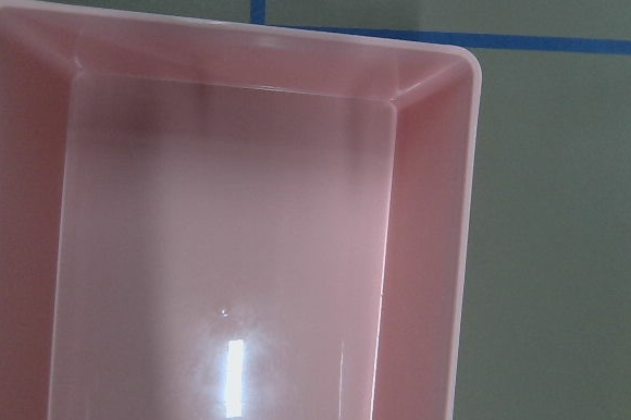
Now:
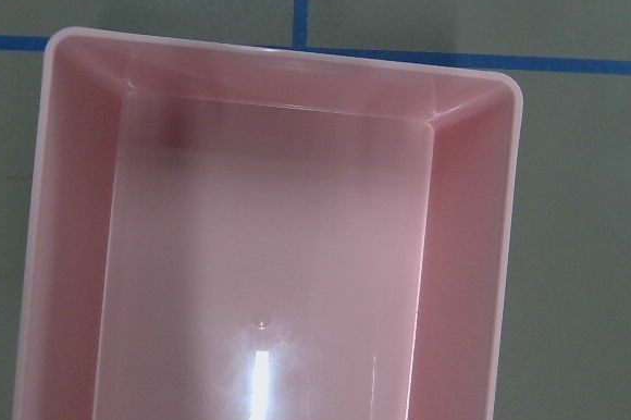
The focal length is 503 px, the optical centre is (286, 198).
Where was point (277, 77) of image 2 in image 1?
[231, 54]
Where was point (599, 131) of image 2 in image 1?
[563, 109]
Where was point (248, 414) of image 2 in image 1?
[210, 403]
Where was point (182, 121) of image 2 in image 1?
[135, 102]
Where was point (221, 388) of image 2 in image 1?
[183, 379]
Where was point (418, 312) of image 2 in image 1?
[383, 296]
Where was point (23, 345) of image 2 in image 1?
out of view
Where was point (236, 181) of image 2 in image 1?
[194, 164]
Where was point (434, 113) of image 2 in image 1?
[397, 91]
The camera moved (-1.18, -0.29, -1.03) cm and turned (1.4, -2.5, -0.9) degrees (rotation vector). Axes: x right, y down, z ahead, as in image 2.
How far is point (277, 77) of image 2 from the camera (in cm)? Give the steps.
Same point in image 1: (231, 54)
Lens distortion: small
Corrected for the turn = (231, 54) rotated by (-1.4, 2.5, 0.9) degrees = (256, 67)
Parallax in x = 256 - 277 = -21 px
Pixels from centre = 256 - 286 = -30 px
Depth = (focal length * move right - pixels from centre * move ahead) / parallax = (503 * (-1.18) - (-30) * (-1.03)) / (-21) = (-593.54 - 30.9) / (-21) = -624.44 / (-21) = 29.7 cm
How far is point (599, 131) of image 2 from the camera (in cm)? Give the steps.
Same point in image 1: (563, 109)
Lens distortion: small
Corrected for the turn = (563, 109) rotated by (-1.4, 2.5, 0.9) degrees = (592, 124)
Parallax in x = 592 - 599 = -7 px, too small to triangulate
Estimated depth: about 37.1 cm
